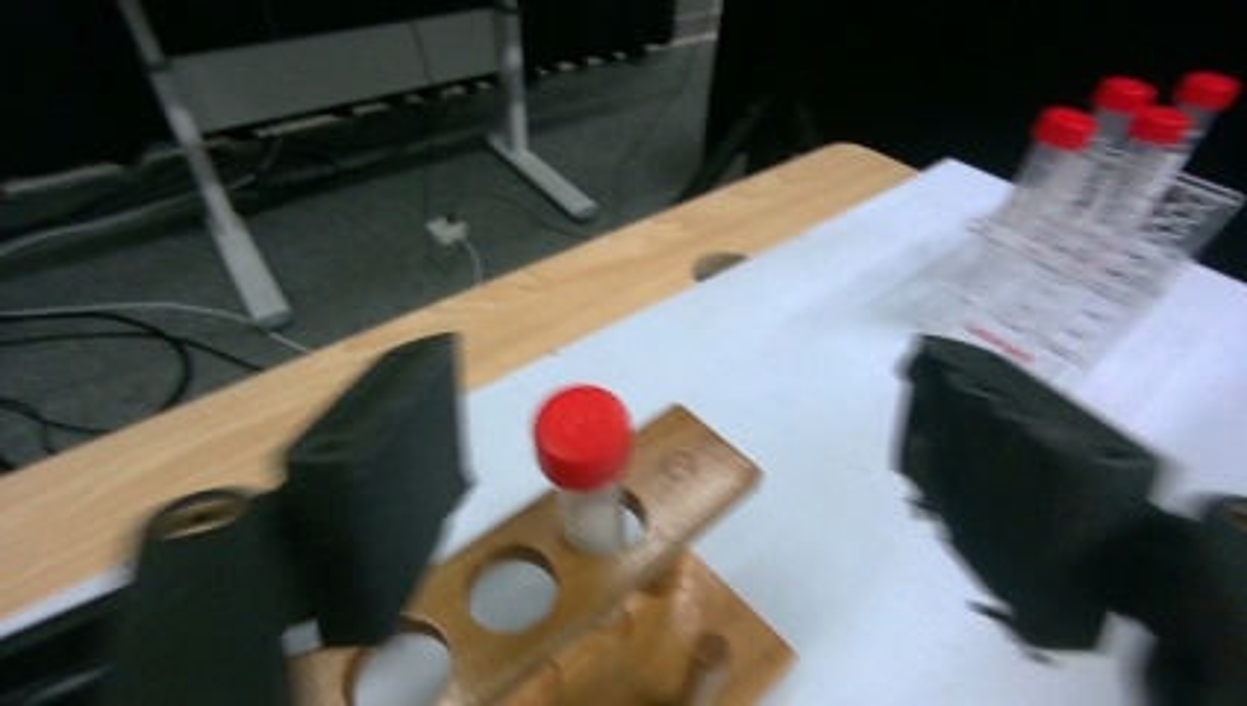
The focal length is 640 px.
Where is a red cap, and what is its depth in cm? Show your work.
Position in the image: (583, 430)
Endpoints: (583, 386), (583, 489)
Size in the image = 489 - 386 = 103 px
Actual size ~ 2.2 cm
Distance = focal length * actual size / size in the image = 640 * 2.2 / 103 = 13.7 cm
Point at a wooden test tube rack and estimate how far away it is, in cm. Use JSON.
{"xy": [648, 639], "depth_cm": 21.7}
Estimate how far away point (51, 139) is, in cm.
153.1
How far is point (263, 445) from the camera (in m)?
0.313
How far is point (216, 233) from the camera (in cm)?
141.8
